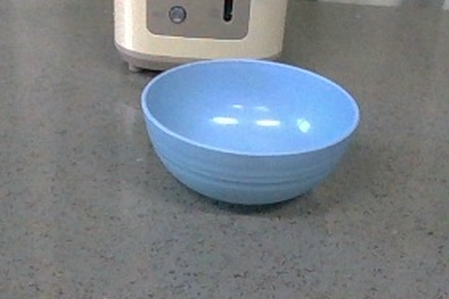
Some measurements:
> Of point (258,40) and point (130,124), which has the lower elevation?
Point (130,124)
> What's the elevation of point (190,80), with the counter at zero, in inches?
Around 2.0 inches
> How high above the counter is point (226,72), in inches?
Around 2.0 inches
